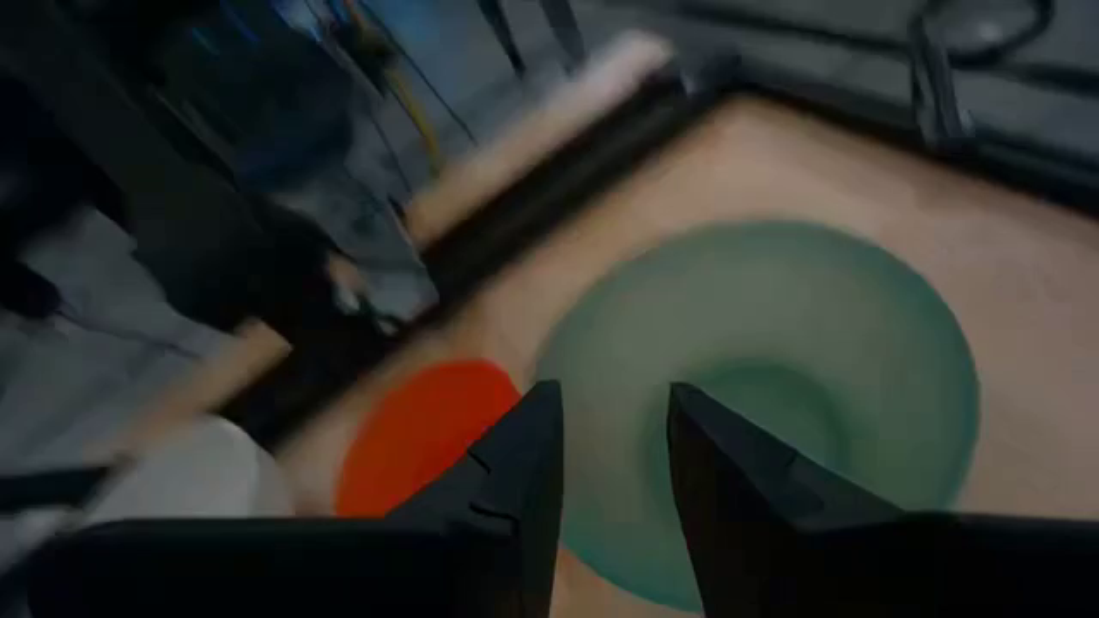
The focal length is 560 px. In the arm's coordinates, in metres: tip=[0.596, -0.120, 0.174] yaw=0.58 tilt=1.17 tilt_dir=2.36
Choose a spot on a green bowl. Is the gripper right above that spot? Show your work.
Green bowl: pixel (773, 378)
Spot straight below the gripper: below the image
Error right in the image ≈ 0.030 m
Error up in the image ≈ 0.107 m
Image right, in the arm's axes = (cos(yaw), sin(yaw)) = (cos(0.58), sin(0.58)) = (0.836, 0.548)
Image up, in the arm's axes = (-sin(yaw), cos(yaw)) = (-0.548, 0.836)
Move = error right * image right + error up * image up = 0.030 * (0.836, 0.548) + 0.107 * (-0.548, 0.836) = (-0.034, 0.106) m
Goal = tip + move = (0.596, -0.120) + (-0.034, 0.106) = (0.562, -0.014) m
Length of the move = sqrt((-0.034)^2 + 0.106^2) = 0.111 m
Lined up (within 0.02 m)? 0.111 >= 0.02, so no
